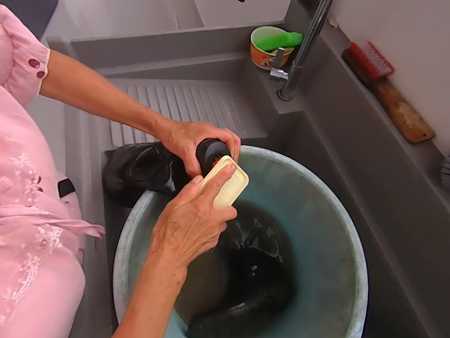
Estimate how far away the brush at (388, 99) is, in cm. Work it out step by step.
Opposite edges: (345, 49), (425, 141)
Actual span parallel to the image plane ~ 21.4 cm
Span in the image = sqrt((425 - 345)**2 + (141 - 49)**2) = 122 px
Focal length ~ 220 px
Distance = focal length * actual span / span in the image = 220 * 21.4 / 122 = 38.6 cm
